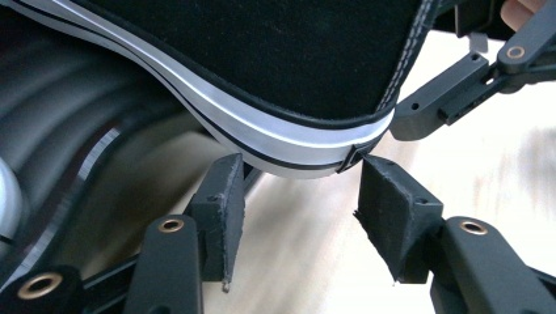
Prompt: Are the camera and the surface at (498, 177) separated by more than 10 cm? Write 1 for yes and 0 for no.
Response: 1

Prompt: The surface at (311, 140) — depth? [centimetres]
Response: 9 cm

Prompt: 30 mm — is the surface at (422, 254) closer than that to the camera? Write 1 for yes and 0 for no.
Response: 0

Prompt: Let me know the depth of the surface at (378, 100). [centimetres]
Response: 10 cm

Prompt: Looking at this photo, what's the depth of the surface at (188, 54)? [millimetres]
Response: 97 mm

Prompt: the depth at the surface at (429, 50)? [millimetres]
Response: 362 mm

